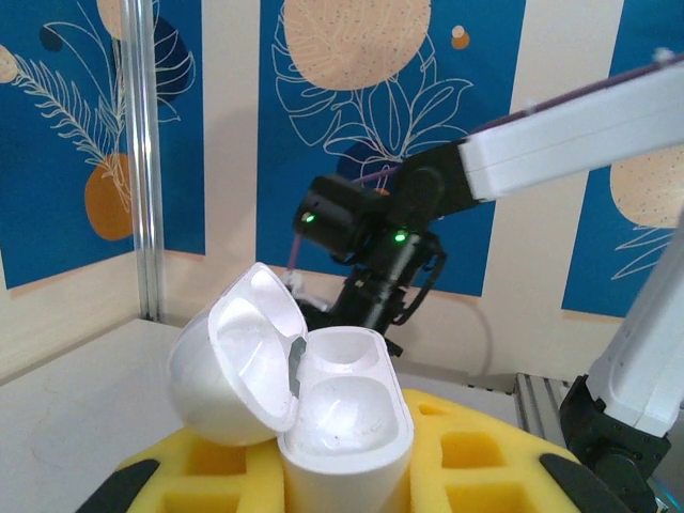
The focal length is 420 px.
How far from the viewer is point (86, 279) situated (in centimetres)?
73.7

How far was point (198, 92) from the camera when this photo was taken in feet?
2.506

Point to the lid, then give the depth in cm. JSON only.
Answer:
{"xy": [230, 363], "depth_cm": 5.9}

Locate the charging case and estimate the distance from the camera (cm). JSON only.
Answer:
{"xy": [347, 412], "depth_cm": 6.6}

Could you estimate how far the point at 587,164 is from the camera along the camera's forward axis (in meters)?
0.319

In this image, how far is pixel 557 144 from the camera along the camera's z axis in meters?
0.321

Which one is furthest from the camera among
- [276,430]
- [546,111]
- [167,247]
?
[167,247]

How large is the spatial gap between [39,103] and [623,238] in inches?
35.17

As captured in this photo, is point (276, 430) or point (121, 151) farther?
point (121, 151)

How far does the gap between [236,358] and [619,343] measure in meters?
0.404

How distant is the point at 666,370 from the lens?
13.12 inches

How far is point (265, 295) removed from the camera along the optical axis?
0.298 feet

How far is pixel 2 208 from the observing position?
23.06 inches

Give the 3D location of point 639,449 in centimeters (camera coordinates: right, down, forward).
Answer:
(24.7, 16.1, 34.6)

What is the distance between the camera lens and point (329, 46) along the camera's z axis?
2.232 feet

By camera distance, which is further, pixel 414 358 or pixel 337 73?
pixel 414 358

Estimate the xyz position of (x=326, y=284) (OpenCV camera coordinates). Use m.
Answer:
(-0.030, 0.054, 0.783)

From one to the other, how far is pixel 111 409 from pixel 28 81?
47.9 centimetres

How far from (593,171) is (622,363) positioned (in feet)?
1.187
